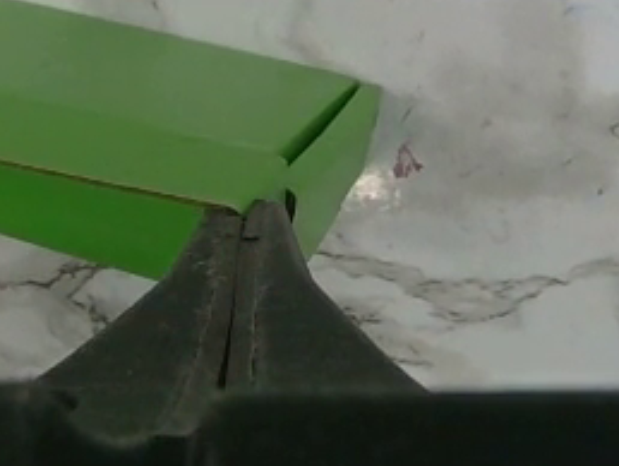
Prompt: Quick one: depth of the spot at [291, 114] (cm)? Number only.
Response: 19.3

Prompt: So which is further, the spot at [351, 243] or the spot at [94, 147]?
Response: spot at [351, 243]

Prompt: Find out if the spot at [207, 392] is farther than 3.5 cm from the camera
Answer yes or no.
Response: Yes

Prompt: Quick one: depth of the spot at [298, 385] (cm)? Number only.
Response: 8.2

